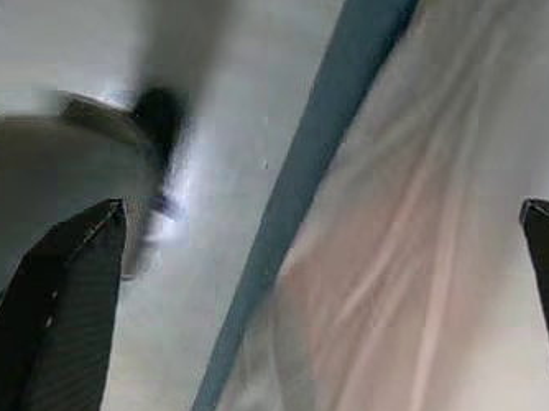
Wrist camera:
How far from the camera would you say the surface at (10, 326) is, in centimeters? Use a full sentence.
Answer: The depth of the surface at (10, 326) is 7.9 cm.
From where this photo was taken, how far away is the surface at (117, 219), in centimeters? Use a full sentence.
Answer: Along the camera's viewing axis, the surface at (117, 219) is 10.8 cm out.
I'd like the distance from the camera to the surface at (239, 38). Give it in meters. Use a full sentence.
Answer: Along the camera's viewing axis, the surface at (239, 38) is 0.648 m out.
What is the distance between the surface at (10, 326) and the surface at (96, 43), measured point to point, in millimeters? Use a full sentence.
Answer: The actual distance between the surface at (10, 326) and the surface at (96, 43) is close to 608 mm.
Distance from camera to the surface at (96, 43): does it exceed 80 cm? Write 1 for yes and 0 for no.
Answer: 0
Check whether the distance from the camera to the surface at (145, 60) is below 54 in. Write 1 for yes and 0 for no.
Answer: 1
